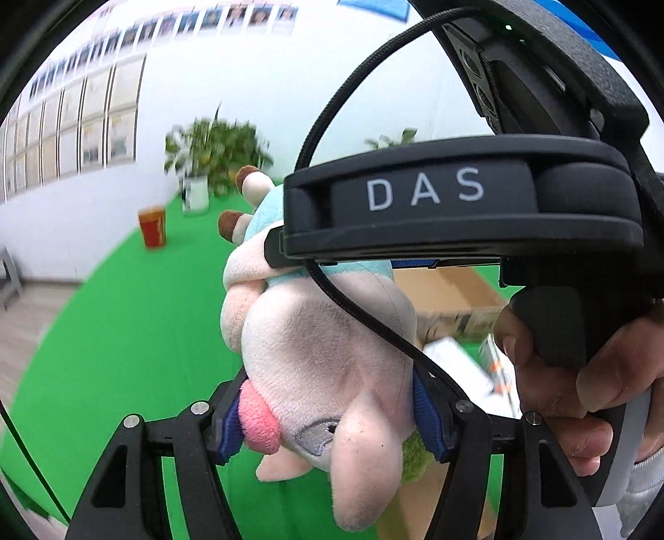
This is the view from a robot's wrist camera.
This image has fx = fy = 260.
- How far away does the spot at x=207, y=199 sit from the point where this was shot? Give it in millimetres. Just the number.
= 714
- How far away from the viewer does the spot at x=171, y=300 sit? Give it in millimetres. Just the number.
= 342
- Which lies at a shorter distance from the camera: the spot at x=298, y=443 or the spot at x=241, y=293?
= spot at x=298, y=443
- Length of the straight line joining the spot at x=241, y=293 and the spot at x=171, y=300? Give it in millimetres. Just the number.
= 312
- What's the camera depth reading for the spot at x=338, y=285? Give it in millimetres. Just the number.
= 99
- How far is the spot at x=338, y=285 away from the spot at x=395, y=331? Give it in millimetres. Just the number.
= 30
- What depth would a depth sensor at the camera report for the spot at x=239, y=395? Give it in millimetres. Just the number.
= 86
- distance camera the spot at x=395, y=331
Give it in millimetres. Just the number.
= 100
